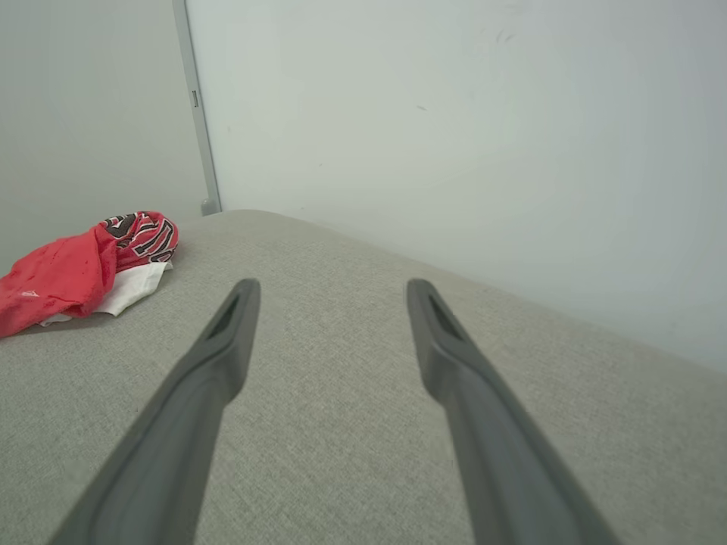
closer one (the point at (26, 273), the point at (657, 462)): the point at (657, 462)
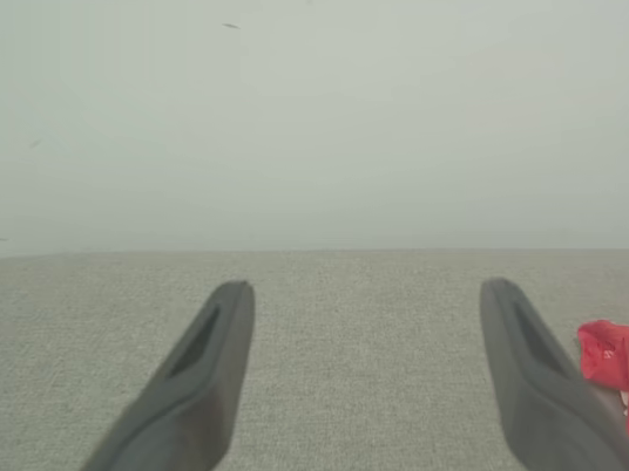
closer one (the point at (404, 356), the point at (525, 68)): the point at (404, 356)
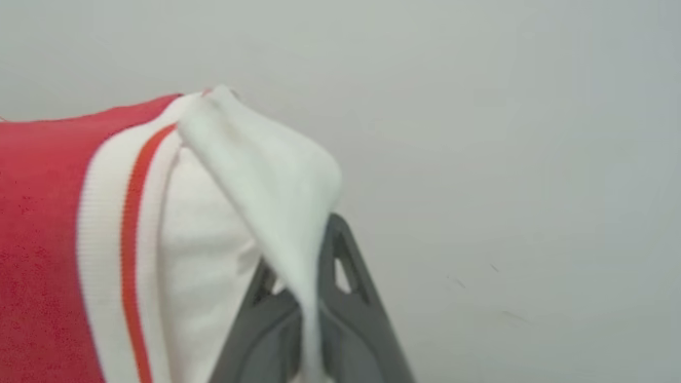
closer one (the point at (539, 54), the point at (529, 343)): the point at (539, 54)
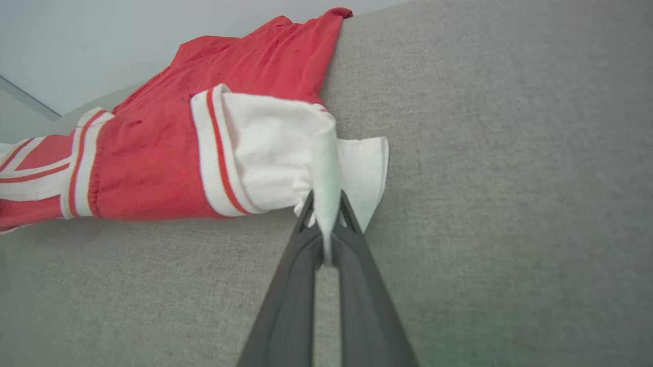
closer one (the point at (421, 261), the point at (88, 233)): the point at (421, 261)
